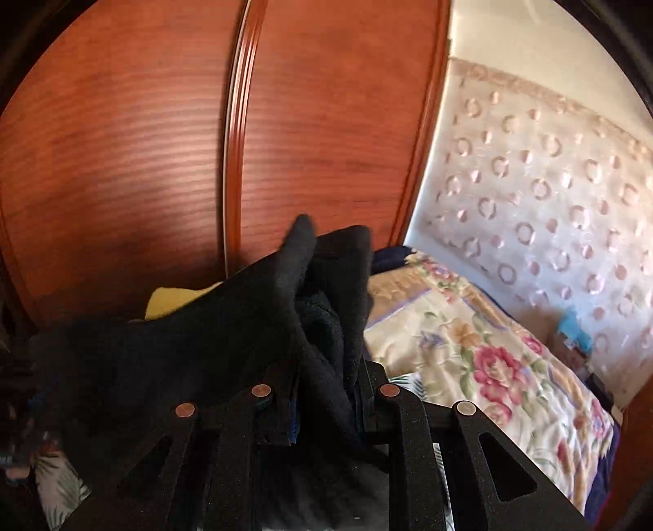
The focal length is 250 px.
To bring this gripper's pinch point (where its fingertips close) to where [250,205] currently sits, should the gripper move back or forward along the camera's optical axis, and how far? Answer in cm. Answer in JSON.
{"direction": "forward", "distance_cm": 46.4}

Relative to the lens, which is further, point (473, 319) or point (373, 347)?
point (473, 319)

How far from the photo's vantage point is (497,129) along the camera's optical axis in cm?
117.2

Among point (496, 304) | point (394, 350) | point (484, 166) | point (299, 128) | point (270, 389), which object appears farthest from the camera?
point (484, 166)

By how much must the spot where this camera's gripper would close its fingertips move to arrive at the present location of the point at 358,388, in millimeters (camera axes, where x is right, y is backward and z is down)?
(11, 48, 1)

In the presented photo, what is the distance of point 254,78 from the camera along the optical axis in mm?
402

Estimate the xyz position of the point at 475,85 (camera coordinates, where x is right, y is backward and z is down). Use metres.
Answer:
(1.067, -1.160, -1.374)

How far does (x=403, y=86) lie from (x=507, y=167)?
1116mm

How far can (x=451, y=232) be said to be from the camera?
169.7cm

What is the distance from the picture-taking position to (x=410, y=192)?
3.092ft

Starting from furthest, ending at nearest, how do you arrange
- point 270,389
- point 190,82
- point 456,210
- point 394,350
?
point 456,210 > point 394,350 > point 190,82 > point 270,389

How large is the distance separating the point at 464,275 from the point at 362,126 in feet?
4.753

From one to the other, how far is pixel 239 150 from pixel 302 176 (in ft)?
0.630

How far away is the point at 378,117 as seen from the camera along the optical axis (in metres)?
0.648

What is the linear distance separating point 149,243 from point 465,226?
5.984 feet

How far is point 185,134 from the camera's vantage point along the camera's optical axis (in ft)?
1.388

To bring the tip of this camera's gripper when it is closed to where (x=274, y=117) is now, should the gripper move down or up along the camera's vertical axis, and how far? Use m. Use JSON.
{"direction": "up", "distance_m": 0.406}

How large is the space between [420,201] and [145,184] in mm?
1885

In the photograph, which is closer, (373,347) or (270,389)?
(270,389)

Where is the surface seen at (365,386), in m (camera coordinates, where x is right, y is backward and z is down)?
(0.014, -0.082, 0.037)

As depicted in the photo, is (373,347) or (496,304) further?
(496,304)

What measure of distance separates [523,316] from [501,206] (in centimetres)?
75.7

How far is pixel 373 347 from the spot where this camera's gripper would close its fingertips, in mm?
514

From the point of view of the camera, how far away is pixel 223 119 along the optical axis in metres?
0.452

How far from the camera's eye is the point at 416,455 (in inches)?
1.86

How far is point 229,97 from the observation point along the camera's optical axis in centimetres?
41.7

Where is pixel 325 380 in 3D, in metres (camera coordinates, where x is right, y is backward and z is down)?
(0.000, -0.082, 0.034)
